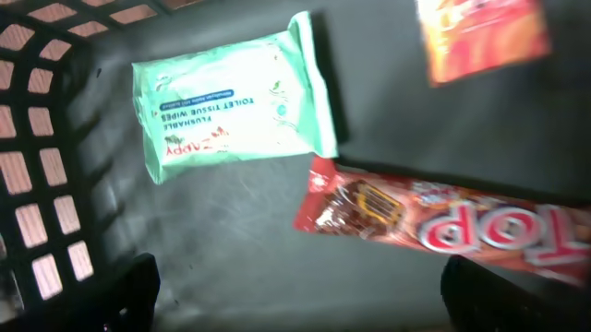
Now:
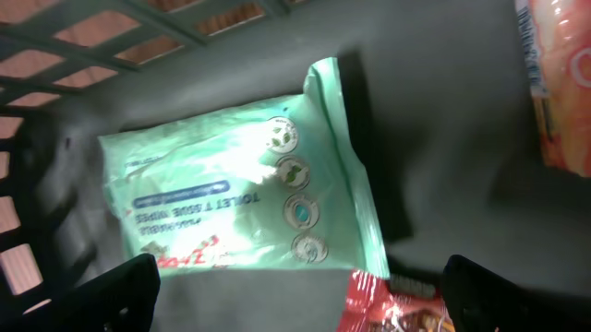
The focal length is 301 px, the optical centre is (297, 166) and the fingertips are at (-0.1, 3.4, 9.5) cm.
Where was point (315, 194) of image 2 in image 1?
[292, 97]
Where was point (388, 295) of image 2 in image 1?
[336, 173]
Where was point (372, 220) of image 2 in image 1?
[327, 117]
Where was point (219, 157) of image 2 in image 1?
[228, 72]
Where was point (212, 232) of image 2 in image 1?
[219, 125]
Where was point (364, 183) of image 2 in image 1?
[323, 94]
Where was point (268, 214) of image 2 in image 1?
[259, 111]
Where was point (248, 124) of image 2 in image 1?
[251, 49]
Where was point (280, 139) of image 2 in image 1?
[271, 59]
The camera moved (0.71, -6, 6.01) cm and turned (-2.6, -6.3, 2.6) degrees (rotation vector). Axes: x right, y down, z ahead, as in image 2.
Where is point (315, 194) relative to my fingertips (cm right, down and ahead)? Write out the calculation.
In image 1: (292, 97)
Lens distortion: small
Corrected for the turn = (292, 97) rotated by (2.6, 6.3, -2.6) degrees = (322, 82)
Parallax in y = 82 - 194 = -112 px
Pixels from centre = 82 - 166 = -84 px
Depth = (focal length * move down - pixels from centre * move ahead) / parallax = (301 * (-6) - (-84) * 6.01) / (-112) = (-1806 - (-504.84)) / (-112) = -1301.16 / (-112) = 11.6 cm
Right of the camera = (x - centre x) * depth / focal length = (315 - 297) * 11.6 / 301 = 0.7 cm
Down from the camera = (y - centre y) * depth / focal length = (194 - 166) * 11.6 / 301 = 1.1 cm
Offset = (right, down, depth) - fingertips = (0.7, 1.1, 11.6) - (-0.1, 3.4, 9.5) = (0.8, -2.3, 2.1) cm
Between the fingers? no
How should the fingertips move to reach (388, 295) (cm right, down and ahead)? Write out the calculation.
In image 1: (336, 173)
Lens distortion: small
Corrected for the turn = (336, 173) rotated by (2.6, 6.3, -2.6) degrees = (370, 157)
Parallax in y = 157 - 295 = -138 px
Pixels from centre = 157 - 166 = -9 px
Depth = (focal length * move down - pixels from centre * move ahead) / parallax = (301 * (-6) - (-9) * 6.01) / (-138) = (-1806 - (-54.09)) / (-138) = -1751.91 / (-138) = 12.7 cm
Right of the camera = (x - centre x) * depth / focal length = (388 - 297) * 12.7 / 301 = 3.8 cm
Down from the camera = (y - centre y) * depth / focal length = (295 - 166) * 12.7 / 301 = 5.4 cm
Offset = (right, down, depth) - fingertips = (3.8, 5.4, 12.7) - (-0.1, 3.4, 9.5) = (3.9, 2.0, 3.2) cm
Between the fingers? no
